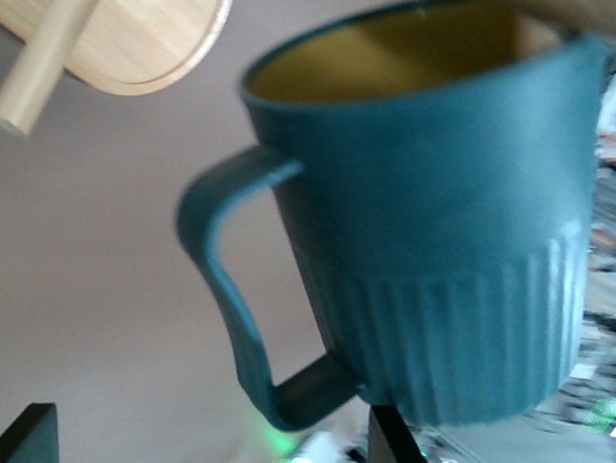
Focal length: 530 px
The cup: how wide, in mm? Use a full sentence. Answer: The true width of the cup is 90 millimeters.
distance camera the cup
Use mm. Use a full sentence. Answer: From where the picture was taken, the cup is about 100 millimeters away.
